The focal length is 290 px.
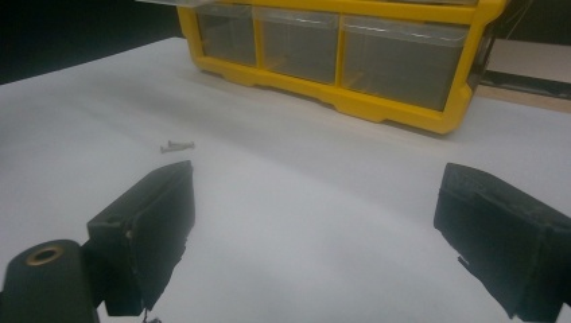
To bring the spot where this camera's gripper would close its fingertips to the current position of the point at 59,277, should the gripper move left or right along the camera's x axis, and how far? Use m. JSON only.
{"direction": "left", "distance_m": 0.048}

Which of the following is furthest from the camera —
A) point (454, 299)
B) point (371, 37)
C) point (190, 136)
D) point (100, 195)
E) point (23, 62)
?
point (23, 62)

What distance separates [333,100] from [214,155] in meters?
0.153

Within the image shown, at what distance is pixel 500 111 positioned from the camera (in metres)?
0.336

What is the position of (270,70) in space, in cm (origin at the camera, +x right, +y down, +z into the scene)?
(-2.0, -12.3, 39.9)

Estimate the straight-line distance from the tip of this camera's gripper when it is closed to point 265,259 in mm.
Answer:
106

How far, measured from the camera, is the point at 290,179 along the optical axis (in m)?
0.259

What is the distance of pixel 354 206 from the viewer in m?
0.231

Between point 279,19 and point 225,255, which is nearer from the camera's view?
point 225,255

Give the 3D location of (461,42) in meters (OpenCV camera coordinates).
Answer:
(0.148, -0.100, 0.244)

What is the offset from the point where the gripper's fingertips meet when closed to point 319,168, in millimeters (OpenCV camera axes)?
(23, 1, 158)

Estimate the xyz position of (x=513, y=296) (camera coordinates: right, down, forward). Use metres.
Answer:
(0.054, 0.032, 0.068)

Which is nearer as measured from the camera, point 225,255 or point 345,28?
point 225,255

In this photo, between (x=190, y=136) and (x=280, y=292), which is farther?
(x=190, y=136)

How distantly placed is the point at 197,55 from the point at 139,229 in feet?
1.475

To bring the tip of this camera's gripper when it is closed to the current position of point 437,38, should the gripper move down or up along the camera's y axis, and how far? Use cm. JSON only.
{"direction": "up", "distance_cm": 11.3}

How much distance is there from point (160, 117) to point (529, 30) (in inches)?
61.33

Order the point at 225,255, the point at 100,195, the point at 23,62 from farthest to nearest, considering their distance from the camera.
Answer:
the point at 23,62 > the point at 100,195 > the point at 225,255

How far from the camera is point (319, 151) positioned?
0.291 m

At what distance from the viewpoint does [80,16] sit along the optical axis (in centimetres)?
53.4

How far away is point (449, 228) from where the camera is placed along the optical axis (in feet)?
0.279

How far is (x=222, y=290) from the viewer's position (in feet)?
0.595

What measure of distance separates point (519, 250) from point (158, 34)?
75.2 centimetres

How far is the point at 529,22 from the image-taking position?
4.003ft

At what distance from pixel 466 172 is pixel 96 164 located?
0.316m

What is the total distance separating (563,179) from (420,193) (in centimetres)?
12.1

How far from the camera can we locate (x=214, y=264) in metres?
0.196
